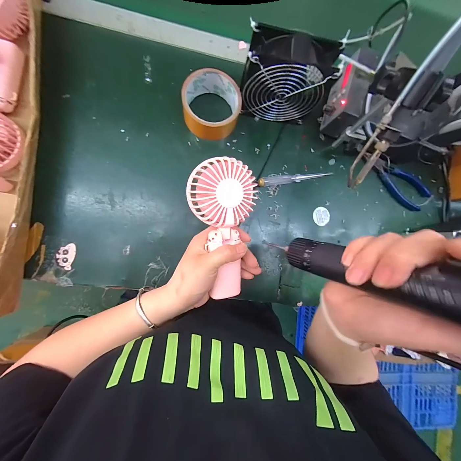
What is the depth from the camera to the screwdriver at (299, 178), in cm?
36.4
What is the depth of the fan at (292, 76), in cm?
31.0
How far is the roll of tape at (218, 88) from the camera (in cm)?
33.1
